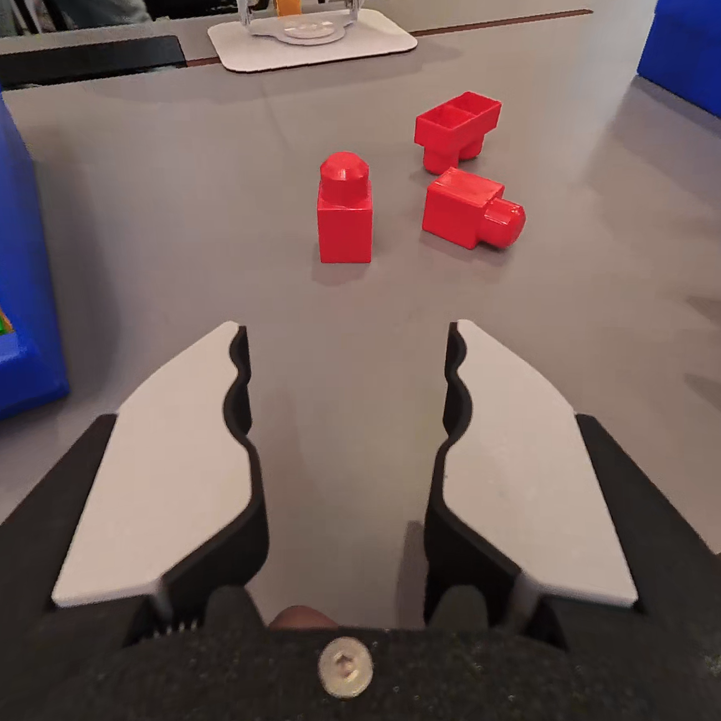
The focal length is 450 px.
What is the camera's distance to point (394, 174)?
1.127 ft

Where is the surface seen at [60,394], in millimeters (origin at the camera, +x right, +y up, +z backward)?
(-144, -16, -211)

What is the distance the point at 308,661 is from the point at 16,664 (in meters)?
0.035

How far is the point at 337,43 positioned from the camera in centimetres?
51.2

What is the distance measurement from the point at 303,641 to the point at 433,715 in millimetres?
15

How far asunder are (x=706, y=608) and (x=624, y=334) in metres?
0.213

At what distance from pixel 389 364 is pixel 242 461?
15.5 centimetres

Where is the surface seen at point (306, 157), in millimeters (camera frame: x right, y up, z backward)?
(-45, 165, -359)

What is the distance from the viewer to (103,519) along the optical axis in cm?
6.9

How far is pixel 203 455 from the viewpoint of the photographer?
0.080 metres

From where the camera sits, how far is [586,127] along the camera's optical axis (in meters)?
0.394

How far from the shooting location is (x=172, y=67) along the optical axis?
0.488 metres

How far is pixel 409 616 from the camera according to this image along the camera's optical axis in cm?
16.0

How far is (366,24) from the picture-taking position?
1.820 ft

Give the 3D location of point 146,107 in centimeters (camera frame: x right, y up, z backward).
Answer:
(-20.3, 23.9, -41.4)

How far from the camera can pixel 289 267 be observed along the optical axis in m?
0.275

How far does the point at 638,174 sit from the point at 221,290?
32.3cm
